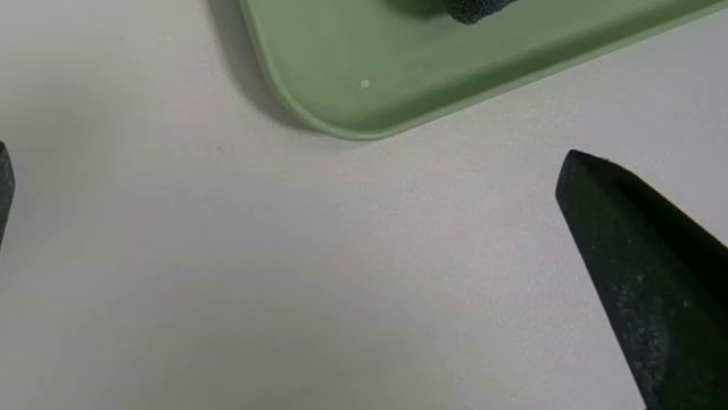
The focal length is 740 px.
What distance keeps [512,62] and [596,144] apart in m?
0.048

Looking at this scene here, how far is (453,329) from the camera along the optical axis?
0.268 m

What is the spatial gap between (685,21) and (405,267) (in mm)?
136

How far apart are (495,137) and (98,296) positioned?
0.477 feet

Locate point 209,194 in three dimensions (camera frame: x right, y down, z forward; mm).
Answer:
(-48, -3, 224)

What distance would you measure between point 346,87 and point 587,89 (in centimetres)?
9.6

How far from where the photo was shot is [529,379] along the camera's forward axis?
285mm

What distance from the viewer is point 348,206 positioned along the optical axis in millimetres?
245

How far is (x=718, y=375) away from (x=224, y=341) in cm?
16.4

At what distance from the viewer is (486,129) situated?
0.266 meters

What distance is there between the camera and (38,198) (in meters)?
0.201

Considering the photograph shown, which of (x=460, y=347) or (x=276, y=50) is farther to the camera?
(x=460, y=347)

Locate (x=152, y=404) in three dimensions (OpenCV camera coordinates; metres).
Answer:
(-0.066, 0.063, 0.223)

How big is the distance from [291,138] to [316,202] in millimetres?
22

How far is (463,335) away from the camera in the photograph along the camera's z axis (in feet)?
0.886

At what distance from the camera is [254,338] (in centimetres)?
23.5

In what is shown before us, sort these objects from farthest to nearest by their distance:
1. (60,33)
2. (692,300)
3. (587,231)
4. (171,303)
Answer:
1. (171,303)
2. (60,33)
3. (587,231)
4. (692,300)

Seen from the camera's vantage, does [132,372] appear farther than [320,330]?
No

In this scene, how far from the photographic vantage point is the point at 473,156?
10.41 inches

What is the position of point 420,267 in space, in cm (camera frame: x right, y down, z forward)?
(1.8, 2.1, 25.9)

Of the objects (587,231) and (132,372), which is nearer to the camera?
(587,231)

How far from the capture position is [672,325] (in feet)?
0.330

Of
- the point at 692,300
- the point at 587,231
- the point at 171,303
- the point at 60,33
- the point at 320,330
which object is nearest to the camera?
the point at 692,300
